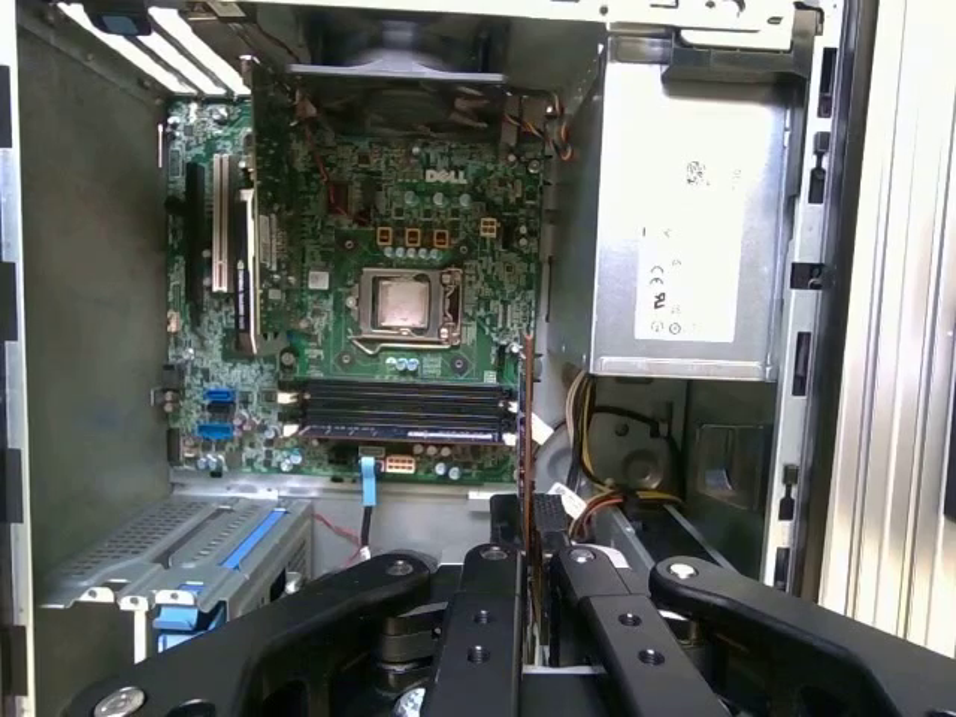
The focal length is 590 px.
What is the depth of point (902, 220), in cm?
23.2
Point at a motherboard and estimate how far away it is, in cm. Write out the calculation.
Location: (353, 272)
Edges: (169, 274), (536, 292)
Span in pixels = √((536 − 169)² + (292 − 274)²) = 367 px
Physical span ≈ 24.4 cm
Depth = focal length × physical span / span in pixels = 590 × 24.4 / 367 = 39.2 cm
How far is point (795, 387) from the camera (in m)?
0.246
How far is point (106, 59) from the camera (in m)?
0.316
